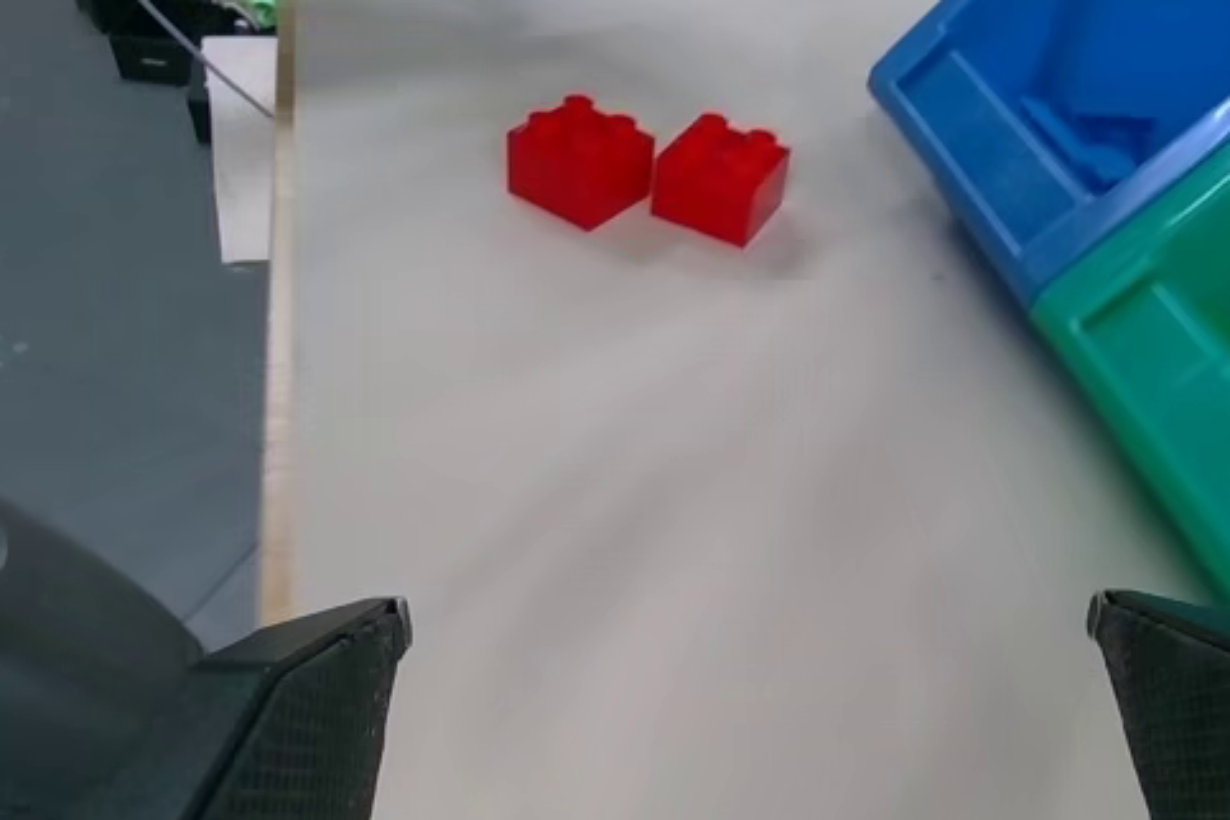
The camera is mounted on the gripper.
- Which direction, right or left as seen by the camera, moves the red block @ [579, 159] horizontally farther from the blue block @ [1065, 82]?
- left
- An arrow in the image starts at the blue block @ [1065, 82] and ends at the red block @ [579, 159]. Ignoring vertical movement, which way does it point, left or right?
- left
